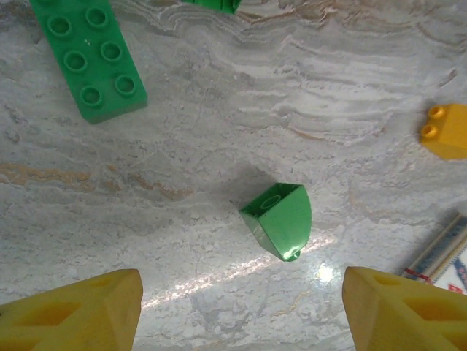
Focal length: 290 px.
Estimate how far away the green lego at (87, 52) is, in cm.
13.0
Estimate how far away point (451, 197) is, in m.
0.229
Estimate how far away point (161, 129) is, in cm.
16.0
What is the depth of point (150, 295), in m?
0.161
